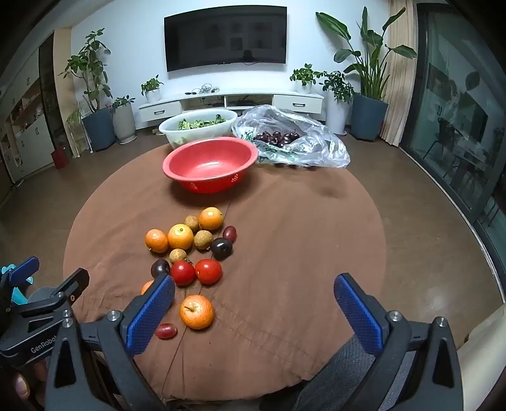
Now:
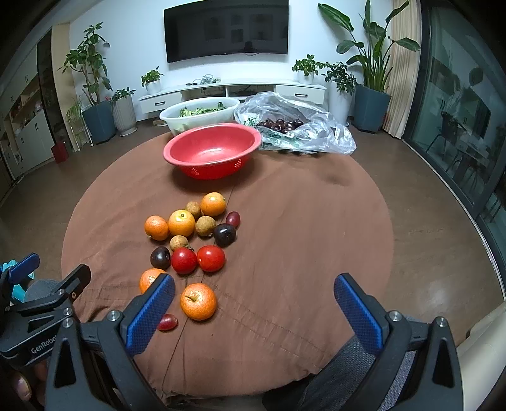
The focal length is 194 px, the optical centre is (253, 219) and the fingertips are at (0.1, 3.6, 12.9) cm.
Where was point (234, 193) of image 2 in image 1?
[231, 207]
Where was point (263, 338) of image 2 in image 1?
[258, 346]
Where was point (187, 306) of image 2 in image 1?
[186, 316]
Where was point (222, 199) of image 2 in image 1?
[219, 214]
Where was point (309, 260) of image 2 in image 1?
[303, 272]
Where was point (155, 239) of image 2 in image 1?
[155, 252]
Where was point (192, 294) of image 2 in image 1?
[191, 305]
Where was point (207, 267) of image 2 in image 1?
[205, 280]
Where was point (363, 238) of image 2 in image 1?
[356, 250]
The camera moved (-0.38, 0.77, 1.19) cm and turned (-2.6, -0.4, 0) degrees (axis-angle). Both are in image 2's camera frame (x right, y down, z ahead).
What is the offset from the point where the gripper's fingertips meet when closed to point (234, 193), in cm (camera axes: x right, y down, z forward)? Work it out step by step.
In image 1: (231, 207)
Lens distortion: small
With the camera's turn undone = (231, 207) rotated by (2.6, 0.4, 0) degrees = (232, 198)
Shift in y = 198 - 193 = 5 px, too small to triangulate
Depth by eye ≈ 32.6 cm
Right of the camera ≈ -3.3 cm
Down from the camera ≈ -4.5 cm
From the fingertips = (right, down, depth) - fingertips = (-3.3, -4.5, 32.6) - (0.1, 3.6, 12.9) = (-3.4, -8.1, 19.7) cm
Between the fingers? no
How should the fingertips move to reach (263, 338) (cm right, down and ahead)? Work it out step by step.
In image 1: (258, 346)
Lens distortion: too large to triangulate
Depth by eye ≈ 17.2 cm
Right of the camera ≈ 1.0 cm
Down from the camera ≈ 12.1 cm
From the fingertips = (right, down, depth) - fingertips = (1.0, 12.1, 17.2) - (0.1, 3.6, 12.9) = (0.9, 8.5, 4.3) cm
Between the fingers? no
